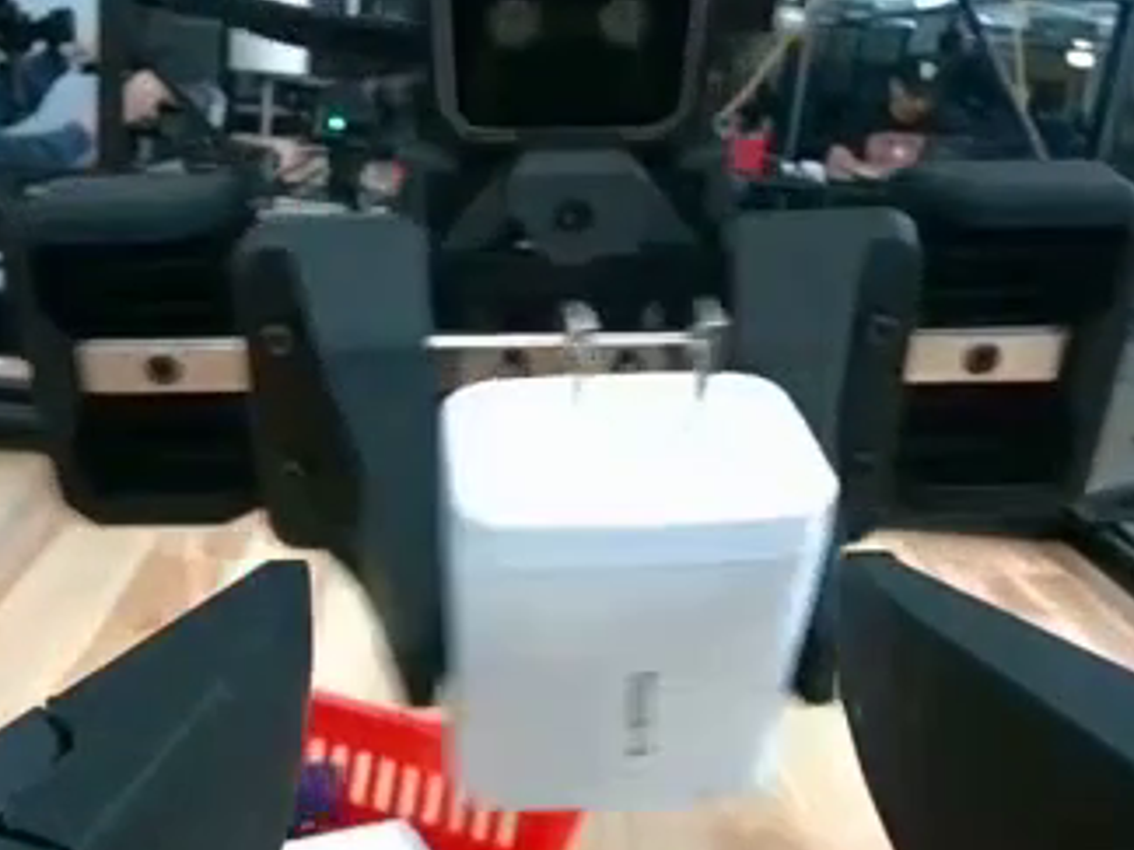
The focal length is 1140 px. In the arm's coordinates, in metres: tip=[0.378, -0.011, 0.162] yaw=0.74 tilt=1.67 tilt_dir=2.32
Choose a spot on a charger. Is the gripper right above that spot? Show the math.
Charger: at (628, 592)
Where the gripper would land: (599, 616)
Error right in the image ≈ 0.003 m
Error up in the image ≈ 0.004 m
Image right, in the arm's axes = (cos(yaw), sin(yaw)) = (cos(0.74), sin(0.74)) = (0.738, 0.674)
Image up, in the arm's axes = (-sin(yaw), cos(yaw)) = (-0.674, 0.738)
Move = error right · image right + error up · image up = 0.003 · (0.738, 0.674) + 0.004 · (-0.674, 0.738) = (0.000, 0.005) m
Goal = tip + move = (0.378, -0.011) + (0.000, 0.005) = (0.378, -0.006) m
Length of the move = √(0.000² + 0.005²) = 0.005 m
Lined up (within 0.02 m)? 0.005 < 0.02, so yes
